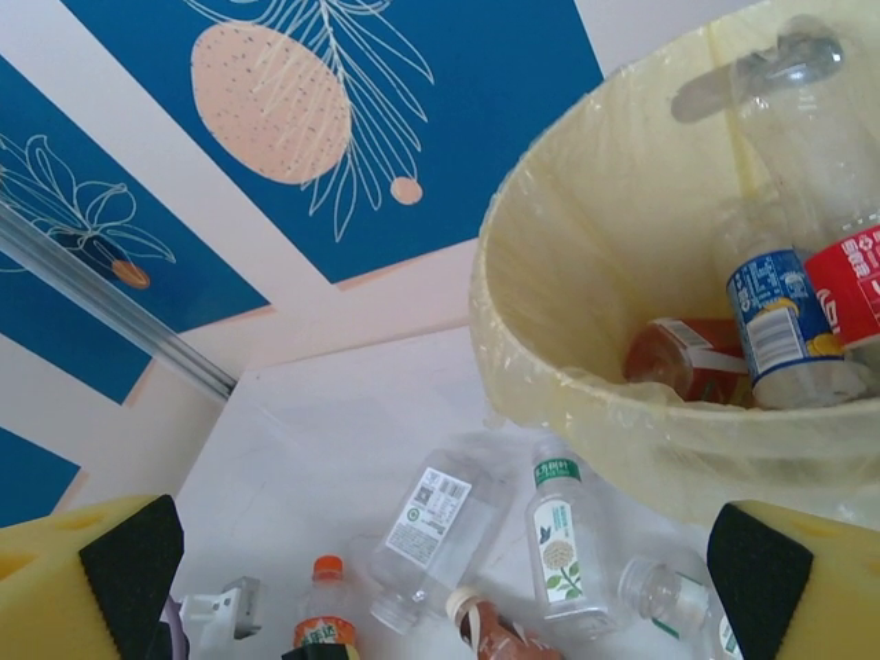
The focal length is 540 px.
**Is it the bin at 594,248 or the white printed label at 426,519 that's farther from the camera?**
white printed label

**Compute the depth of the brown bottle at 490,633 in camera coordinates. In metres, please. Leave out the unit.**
0.415

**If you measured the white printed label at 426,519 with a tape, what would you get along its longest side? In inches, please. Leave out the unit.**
3.2

